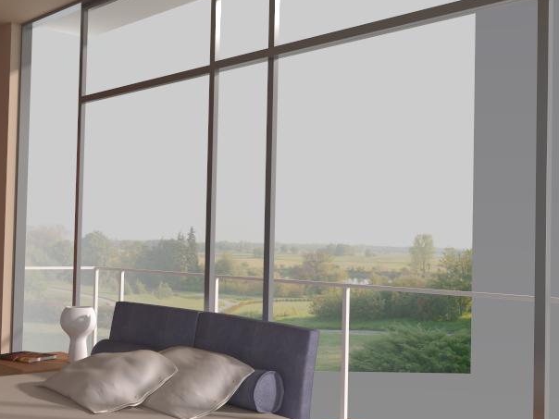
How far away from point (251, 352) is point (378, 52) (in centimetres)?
2127

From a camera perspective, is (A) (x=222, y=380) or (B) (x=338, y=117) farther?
(B) (x=338, y=117)

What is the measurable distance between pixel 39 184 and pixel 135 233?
123 inches

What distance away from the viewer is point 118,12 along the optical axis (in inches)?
260

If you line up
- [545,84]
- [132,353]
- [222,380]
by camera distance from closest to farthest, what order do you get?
1. [545,84]
2. [222,380]
3. [132,353]

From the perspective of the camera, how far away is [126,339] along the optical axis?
15.6ft

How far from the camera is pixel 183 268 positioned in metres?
23.8

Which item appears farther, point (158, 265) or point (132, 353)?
point (158, 265)

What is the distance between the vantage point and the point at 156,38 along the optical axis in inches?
945

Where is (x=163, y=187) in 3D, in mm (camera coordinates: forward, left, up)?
(23831, 3378, 645)

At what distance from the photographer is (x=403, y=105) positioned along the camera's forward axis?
24.3m

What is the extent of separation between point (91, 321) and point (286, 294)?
748 inches

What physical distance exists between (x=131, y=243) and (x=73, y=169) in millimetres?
2733

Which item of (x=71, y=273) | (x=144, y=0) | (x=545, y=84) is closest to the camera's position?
(x=545, y=84)

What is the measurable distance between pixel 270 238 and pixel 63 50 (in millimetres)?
20809

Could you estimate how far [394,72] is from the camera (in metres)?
24.3

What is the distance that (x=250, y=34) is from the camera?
24148 millimetres

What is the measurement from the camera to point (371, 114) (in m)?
24.2

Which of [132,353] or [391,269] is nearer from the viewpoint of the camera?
[132,353]

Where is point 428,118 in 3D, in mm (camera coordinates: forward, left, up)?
(24287, -4406, 2673)

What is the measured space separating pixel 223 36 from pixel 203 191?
15.0 ft

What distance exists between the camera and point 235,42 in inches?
949

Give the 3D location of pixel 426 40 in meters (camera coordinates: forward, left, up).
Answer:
(24.38, -4.34, 5.01)
